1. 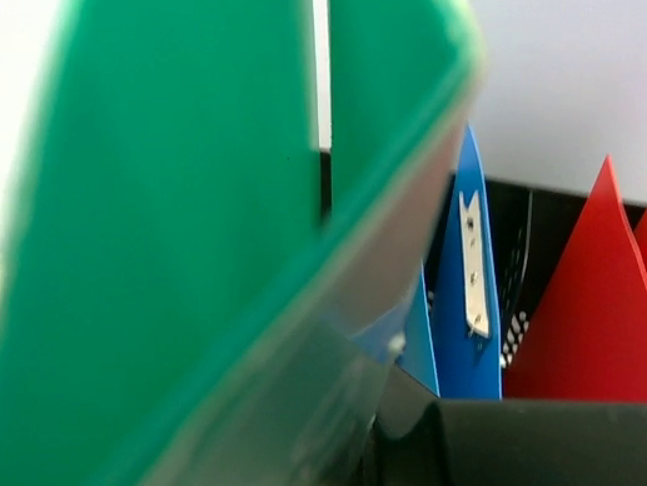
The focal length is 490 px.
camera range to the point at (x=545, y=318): 36.6 cm
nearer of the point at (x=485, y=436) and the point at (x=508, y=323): the point at (x=485, y=436)
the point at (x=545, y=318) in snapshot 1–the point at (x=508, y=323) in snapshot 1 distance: 5.1 cm
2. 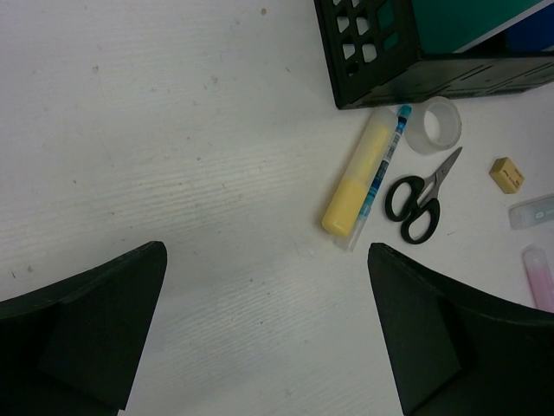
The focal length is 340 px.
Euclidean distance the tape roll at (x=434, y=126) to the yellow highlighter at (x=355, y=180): 10.8 cm
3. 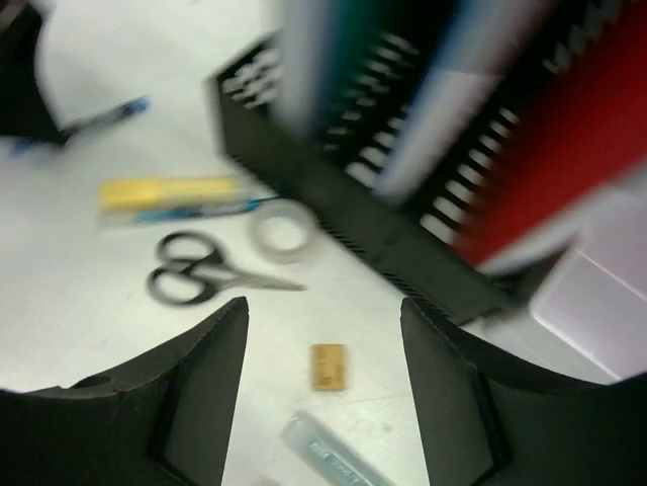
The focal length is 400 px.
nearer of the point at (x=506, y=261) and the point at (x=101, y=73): the point at (x=506, y=261)
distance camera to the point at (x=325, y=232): 33.7 cm
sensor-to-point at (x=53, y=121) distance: 28.8 cm
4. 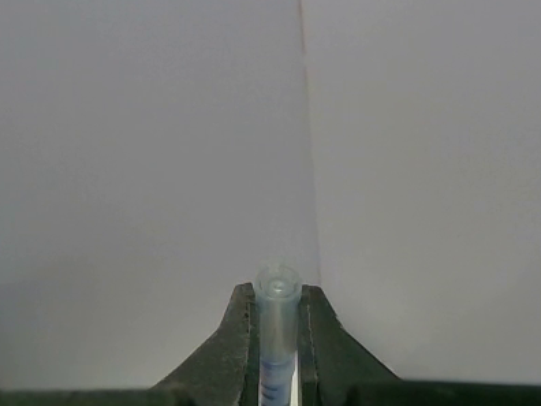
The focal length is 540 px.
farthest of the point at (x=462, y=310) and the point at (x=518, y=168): the point at (x=462, y=310)
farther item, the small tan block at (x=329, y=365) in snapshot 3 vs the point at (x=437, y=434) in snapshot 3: the small tan block at (x=329, y=365) in snapshot 3
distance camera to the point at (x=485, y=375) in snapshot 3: 7.6 cm
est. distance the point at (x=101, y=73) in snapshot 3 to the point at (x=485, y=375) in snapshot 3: 40.1 cm
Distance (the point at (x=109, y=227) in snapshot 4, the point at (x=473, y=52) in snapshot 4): 25.4 cm
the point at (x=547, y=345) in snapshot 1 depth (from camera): 35.1 cm
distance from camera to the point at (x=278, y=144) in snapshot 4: 42.4 cm
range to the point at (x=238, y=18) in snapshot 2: 24.5 cm
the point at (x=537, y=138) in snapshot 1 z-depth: 36.8 cm
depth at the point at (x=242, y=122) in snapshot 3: 29.5 cm
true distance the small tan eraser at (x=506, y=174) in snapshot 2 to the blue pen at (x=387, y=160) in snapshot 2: 14.7 cm
